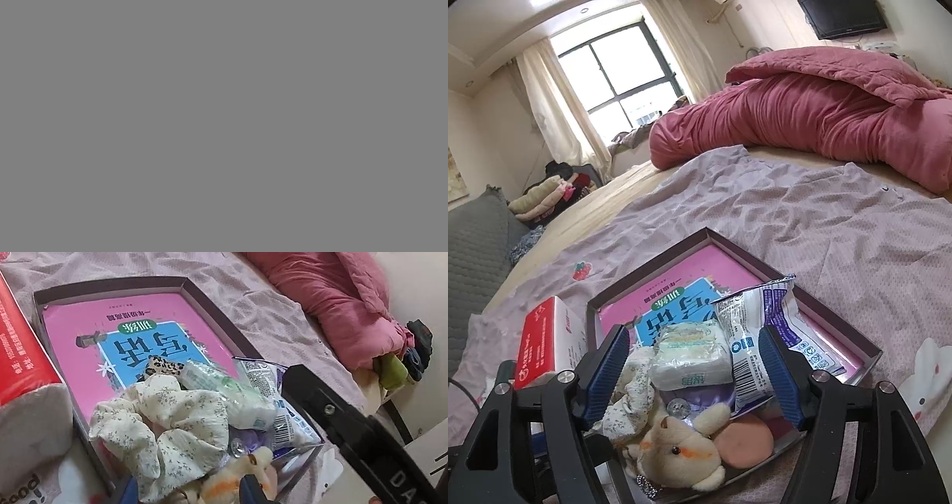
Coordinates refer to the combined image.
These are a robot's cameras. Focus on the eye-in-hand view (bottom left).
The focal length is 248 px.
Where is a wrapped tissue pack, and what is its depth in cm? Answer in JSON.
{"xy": [234, 391], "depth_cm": 18.4}
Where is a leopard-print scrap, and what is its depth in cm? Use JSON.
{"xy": [163, 366], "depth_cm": 23.6}
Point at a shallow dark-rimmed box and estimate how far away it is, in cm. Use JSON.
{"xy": [114, 284], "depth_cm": 27.2}
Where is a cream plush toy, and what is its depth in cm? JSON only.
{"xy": [214, 503], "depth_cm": 15.3}
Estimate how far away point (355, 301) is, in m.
0.438
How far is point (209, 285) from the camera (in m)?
0.388
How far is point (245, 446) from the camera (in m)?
0.187
